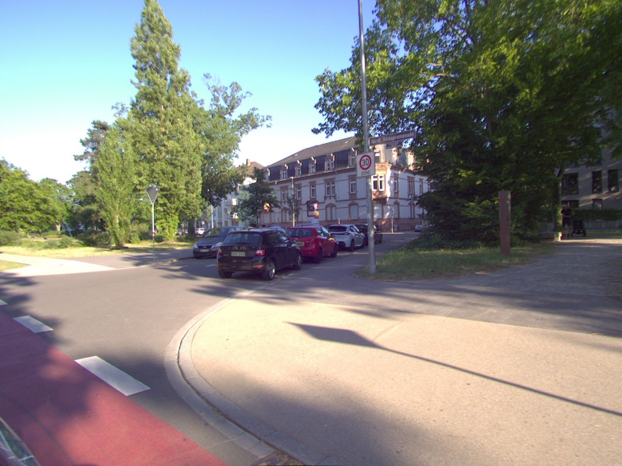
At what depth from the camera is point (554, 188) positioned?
16399 millimetres

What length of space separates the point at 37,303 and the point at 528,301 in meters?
9.04

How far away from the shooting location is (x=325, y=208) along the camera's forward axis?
201 feet

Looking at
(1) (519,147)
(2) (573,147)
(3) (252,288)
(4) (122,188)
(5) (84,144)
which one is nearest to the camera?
(3) (252,288)

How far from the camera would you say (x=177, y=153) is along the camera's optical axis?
31182 mm

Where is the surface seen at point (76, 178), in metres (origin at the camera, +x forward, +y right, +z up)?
(66.60, -40.91, 9.24)

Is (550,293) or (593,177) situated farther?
(593,177)

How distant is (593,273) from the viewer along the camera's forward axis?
774cm

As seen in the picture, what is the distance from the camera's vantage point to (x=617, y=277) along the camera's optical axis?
7.16m

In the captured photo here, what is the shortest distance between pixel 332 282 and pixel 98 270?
1109 cm

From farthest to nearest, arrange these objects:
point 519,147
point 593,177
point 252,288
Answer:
1. point 593,177
2. point 519,147
3. point 252,288

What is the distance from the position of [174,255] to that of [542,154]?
1794 cm

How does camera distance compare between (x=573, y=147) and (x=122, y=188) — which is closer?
(x=573, y=147)

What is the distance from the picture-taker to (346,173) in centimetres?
5743

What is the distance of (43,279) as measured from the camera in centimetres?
1229

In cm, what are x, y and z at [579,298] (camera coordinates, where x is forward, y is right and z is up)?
(599, 407, -97)

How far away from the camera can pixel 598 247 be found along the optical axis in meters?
12.5

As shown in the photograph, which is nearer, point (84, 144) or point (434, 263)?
point (434, 263)

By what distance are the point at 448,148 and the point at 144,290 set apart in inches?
532

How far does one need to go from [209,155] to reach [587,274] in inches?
1870

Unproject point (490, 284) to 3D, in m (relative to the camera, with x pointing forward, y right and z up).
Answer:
(7.54, 3.45, -0.96)

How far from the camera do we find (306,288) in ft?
28.3

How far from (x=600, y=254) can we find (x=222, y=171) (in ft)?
144
